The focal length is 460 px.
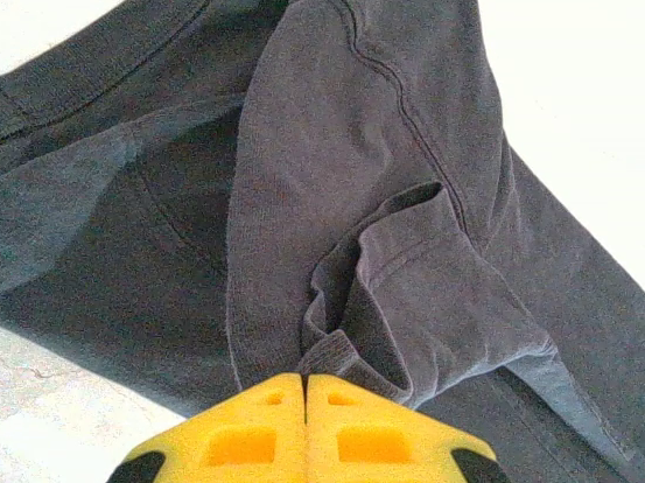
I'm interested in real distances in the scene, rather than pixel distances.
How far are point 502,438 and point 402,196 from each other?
0.166 m

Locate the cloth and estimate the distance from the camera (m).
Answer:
(338, 355), 0.111 m

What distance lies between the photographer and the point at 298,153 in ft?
0.630

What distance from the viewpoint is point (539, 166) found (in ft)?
1.003

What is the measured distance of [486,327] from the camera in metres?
0.242

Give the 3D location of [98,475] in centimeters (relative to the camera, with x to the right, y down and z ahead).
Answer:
(-9.4, 9.9, 19.0)

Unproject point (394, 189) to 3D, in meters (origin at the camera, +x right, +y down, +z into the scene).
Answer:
(0.036, -0.026, 0.233)

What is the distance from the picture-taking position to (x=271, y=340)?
0.465 ft

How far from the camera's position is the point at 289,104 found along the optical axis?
194mm

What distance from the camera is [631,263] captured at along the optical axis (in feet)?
1.160

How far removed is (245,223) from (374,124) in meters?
0.097

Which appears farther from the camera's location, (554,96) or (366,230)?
(554,96)

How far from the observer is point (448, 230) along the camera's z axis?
0.792 feet

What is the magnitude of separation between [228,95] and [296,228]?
71mm

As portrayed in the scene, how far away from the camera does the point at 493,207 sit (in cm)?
27.2

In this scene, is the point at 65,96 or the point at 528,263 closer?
the point at 65,96

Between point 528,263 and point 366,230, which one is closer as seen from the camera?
point 366,230

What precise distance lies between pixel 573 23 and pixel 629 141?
0.328 feet
